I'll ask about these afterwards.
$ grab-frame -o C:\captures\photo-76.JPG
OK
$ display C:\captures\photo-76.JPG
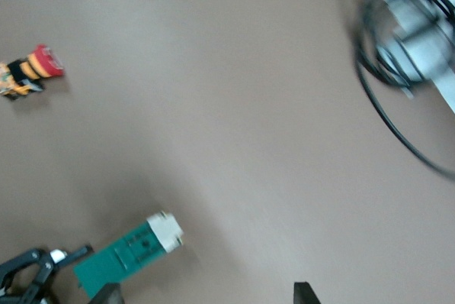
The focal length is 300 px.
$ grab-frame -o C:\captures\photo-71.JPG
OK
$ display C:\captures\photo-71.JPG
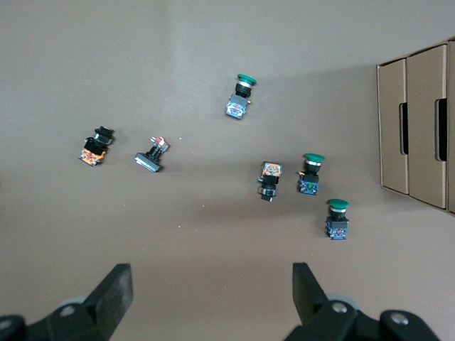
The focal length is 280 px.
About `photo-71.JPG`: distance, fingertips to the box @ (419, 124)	16.9 in
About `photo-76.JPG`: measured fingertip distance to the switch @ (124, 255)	7.9 in
